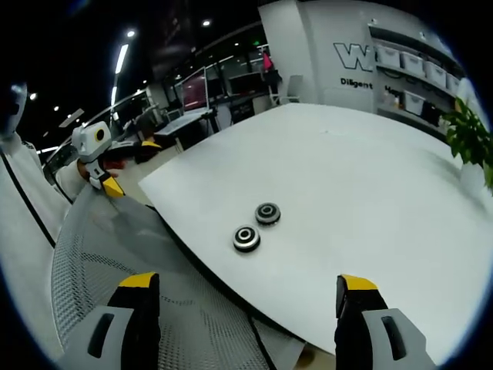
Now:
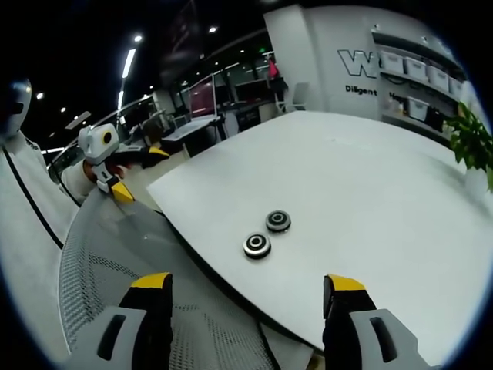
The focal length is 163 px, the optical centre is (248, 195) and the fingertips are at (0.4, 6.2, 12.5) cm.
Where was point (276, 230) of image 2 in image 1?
[265, 223]
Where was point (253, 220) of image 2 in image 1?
[243, 213]
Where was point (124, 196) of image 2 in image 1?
[115, 192]
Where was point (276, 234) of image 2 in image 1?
[266, 227]
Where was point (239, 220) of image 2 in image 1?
[229, 213]
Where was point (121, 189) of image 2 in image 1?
[112, 184]
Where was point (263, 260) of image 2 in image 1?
[252, 253]
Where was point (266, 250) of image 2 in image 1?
[255, 243]
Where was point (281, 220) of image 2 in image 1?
[270, 212]
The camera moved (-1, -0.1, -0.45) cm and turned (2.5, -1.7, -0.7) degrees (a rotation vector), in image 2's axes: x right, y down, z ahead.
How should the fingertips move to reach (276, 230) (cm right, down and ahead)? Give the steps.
Match in image 1: (265, 223)
Lens distortion: small
Without the rotation = (265, 223) rotated by (-2.5, 1.7, 0.7) degrees = (270, 231)
Disparity in x = 270 - 276 = -6 px, too small to triangulate
Estimated depth ≈ 25.9 cm
Right of the camera ≈ 4.5 cm
Down from the camera ≈ 5.8 cm
From the fingertips = (right, down, depth) - fingertips = (4.5, 5.8, 25.9) - (0.4, 6.2, 12.5) = (4.1, -0.4, 13.4) cm
Would the fingertips close on that exact spot? no
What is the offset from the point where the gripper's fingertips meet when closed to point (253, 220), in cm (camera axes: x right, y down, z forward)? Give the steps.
Match in image 1: (243, 213)
Lens distortion: small
Without the rotation = (243, 213) rotated by (-2.5, 1.7, 0.7) degrees = (248, 220)
Disparity in x = 248 - 253 = -5 px, too small to triangulate
Estimated depth ≈ 30.2 cm
Right of the camera ≈ 1.0 cm
Down from the camera ≈ 4.8 cm
From the fingertips = (right, down, depth) - fingertips = (1.0, 4.8, 30.2) - (0.4, 6.2, 12.5) = (0.6, -1.4, 17.7) cm
Would the fingertips close on that exact spot? no
